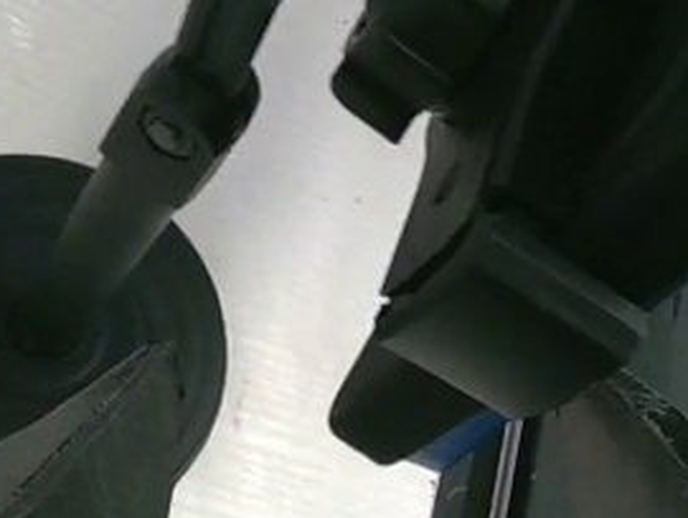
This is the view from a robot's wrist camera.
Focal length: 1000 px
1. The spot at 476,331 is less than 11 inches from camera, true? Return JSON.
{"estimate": true}
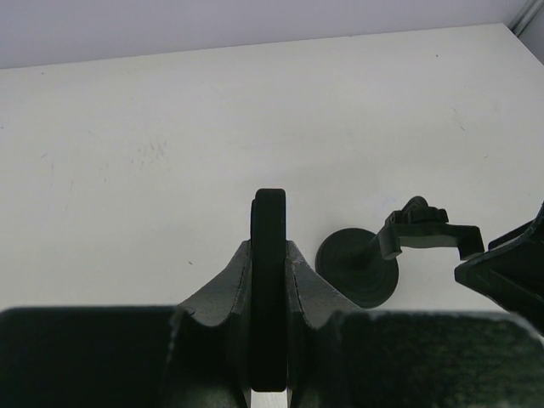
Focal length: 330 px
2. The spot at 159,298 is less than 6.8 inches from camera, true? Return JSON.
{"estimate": false}
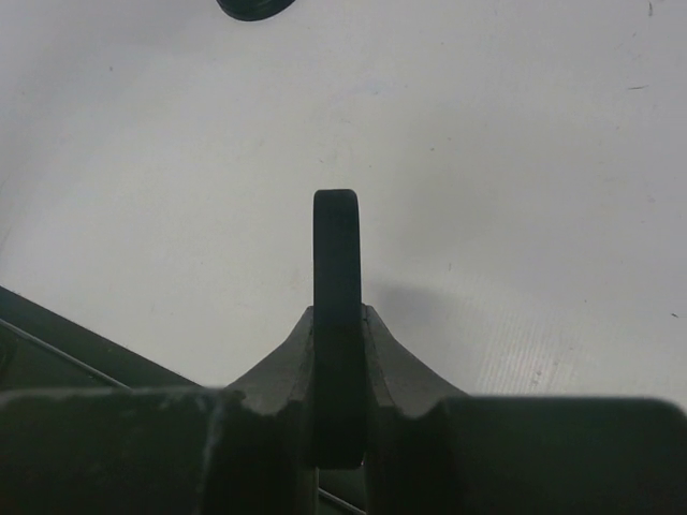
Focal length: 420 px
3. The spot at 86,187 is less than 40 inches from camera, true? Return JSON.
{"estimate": true}
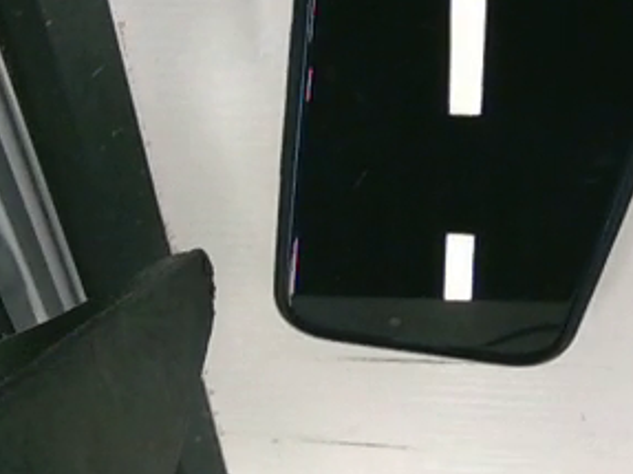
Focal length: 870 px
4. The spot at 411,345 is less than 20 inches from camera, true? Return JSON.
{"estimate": true}
